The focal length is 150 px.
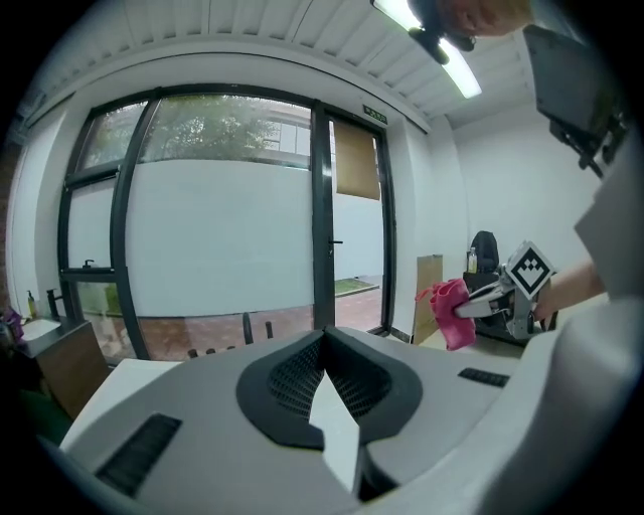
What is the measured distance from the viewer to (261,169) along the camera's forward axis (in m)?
0.991

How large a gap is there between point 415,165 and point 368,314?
1.658 meters

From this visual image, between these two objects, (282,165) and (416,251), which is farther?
(416,251)

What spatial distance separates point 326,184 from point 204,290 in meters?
1.219

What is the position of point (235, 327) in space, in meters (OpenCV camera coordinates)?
(-0.651, 0.532, 0.987)

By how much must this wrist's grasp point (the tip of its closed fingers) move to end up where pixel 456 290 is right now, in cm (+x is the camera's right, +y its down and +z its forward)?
(24.1, 1.0, 11.8)

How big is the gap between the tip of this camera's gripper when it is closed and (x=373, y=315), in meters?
1.685

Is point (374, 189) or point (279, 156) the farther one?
point (374, 189)

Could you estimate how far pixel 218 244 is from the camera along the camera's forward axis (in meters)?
0.904

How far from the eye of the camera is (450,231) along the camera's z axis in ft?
4.603

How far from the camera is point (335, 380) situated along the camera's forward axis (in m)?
0.090

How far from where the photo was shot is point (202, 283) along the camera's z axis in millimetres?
864

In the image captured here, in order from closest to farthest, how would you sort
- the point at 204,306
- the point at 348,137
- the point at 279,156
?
the point at 204,306
the point at 279,156
the point at 348,137

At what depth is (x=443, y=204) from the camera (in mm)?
1437

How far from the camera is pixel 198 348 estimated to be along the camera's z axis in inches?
34.12

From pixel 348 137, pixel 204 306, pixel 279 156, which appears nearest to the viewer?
pixel 204 306

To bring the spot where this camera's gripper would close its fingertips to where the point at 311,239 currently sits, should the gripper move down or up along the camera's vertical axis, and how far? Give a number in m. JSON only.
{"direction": "up", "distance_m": 0.185}

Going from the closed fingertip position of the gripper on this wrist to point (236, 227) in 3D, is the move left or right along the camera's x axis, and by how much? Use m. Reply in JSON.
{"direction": "left", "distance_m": 0.597}

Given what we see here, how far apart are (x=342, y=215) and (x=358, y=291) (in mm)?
727

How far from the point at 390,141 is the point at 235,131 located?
158.4cm

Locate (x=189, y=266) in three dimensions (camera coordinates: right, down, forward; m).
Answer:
(-0.888, 0.064, 0.822)

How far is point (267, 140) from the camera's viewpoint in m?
0.989

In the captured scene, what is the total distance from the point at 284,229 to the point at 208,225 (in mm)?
528

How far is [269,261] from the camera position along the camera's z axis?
105.8cm

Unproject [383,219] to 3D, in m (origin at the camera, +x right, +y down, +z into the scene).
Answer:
(0.629, -0.381, 1.487)

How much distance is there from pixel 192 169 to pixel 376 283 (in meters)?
1.863

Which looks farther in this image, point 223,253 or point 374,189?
point 374,189
